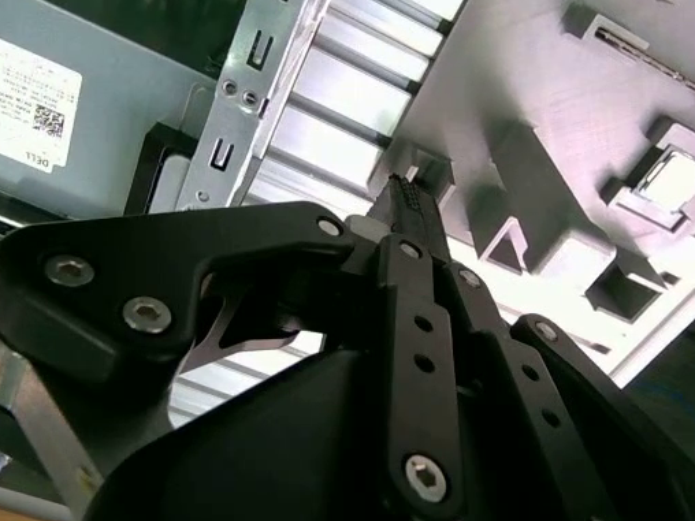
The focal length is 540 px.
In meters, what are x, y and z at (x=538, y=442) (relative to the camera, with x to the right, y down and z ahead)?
(0.028, 0.026, 0.078)

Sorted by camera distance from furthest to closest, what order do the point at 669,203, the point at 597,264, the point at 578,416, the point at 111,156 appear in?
the point at 669,203 → the point at 597,264 → the point at 111,156 → the point at 578,416

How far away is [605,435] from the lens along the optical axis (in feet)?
0.33

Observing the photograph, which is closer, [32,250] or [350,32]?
[32,250]

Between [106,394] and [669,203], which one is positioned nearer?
[106,394]

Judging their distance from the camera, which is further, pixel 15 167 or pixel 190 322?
pixel 15 167

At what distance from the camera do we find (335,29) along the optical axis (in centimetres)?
31.9

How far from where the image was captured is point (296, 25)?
0.16m

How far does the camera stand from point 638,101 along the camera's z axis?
32.5cm

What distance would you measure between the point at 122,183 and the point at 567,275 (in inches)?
7.27

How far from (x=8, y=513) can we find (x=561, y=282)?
42.42 inches

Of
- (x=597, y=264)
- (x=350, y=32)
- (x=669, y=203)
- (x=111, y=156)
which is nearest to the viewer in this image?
(x=111, y=156)

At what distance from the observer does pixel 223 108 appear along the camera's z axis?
0.570 ft

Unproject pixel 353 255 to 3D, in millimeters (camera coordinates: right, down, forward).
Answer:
(1, -1, 122)

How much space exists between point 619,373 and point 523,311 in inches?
4.48

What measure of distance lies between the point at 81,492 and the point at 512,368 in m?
0.07

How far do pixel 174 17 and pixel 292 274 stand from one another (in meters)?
0.24

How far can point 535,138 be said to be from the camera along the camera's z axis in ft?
1.04

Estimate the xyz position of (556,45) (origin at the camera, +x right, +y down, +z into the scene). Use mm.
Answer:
(123, -127, 311)

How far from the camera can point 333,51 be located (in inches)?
12.85

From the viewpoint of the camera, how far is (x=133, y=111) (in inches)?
7.44

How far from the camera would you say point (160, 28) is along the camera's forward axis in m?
0.30

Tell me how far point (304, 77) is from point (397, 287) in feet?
0.86
